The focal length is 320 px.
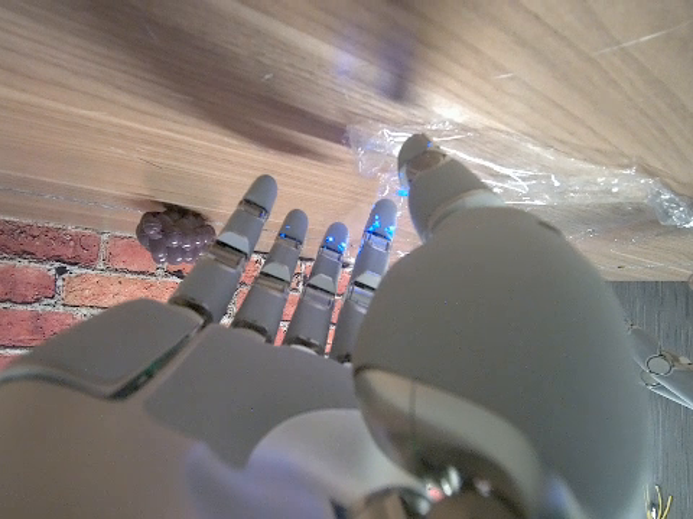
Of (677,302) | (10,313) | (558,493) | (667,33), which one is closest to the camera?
(558,493)

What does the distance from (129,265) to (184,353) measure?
25.13 inches

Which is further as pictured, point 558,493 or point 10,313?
point 10,313

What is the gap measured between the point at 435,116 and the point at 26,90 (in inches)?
7.42

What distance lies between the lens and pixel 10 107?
160mm

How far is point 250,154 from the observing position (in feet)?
0.656

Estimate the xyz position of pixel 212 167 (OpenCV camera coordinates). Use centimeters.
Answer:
(-9.6, -6.0, 22.6)

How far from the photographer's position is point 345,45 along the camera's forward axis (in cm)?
10.9

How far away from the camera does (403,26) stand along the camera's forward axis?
10.1 centimetres

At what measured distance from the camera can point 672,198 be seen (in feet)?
0.728

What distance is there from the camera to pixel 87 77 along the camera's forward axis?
13.2 centimetres

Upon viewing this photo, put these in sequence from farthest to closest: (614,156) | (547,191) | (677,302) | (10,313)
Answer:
1. (677,302)
2. (10,313)
3. (547,191)
4. (614,156)

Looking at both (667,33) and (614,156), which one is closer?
(667,33)

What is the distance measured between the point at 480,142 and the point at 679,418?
6.811 feet

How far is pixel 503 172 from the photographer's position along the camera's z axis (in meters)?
0.192

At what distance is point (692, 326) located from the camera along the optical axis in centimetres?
151.4

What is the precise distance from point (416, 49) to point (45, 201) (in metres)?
0.453

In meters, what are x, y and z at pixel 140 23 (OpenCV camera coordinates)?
(-0.068, -0.071, 0.104)

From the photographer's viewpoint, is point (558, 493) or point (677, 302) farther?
point (677, 302)

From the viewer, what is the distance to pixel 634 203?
23.6 centimetres

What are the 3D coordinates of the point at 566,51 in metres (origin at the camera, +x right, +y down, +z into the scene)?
(0.069, -0.061, 0.108)

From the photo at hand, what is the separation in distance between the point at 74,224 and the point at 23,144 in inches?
15.47

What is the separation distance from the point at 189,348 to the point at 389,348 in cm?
4.2
